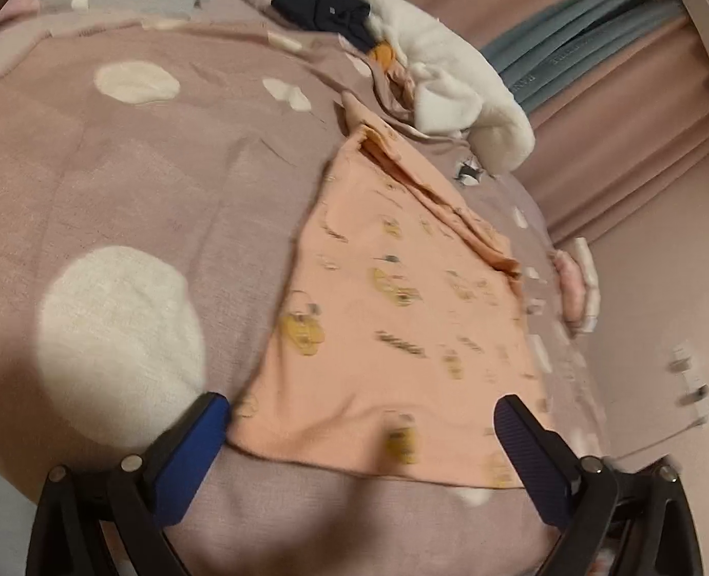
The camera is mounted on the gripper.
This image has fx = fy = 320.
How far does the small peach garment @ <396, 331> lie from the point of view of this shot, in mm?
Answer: Depth: 169 mm.
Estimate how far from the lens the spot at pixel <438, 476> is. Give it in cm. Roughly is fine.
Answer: Around 13 cm.
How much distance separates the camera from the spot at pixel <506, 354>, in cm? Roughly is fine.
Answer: The depth is 28 cm.
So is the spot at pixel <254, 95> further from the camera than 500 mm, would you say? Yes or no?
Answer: no
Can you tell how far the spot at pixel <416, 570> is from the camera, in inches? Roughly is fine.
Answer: Somewhere near 4 in.
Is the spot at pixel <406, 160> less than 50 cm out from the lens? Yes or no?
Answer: yes
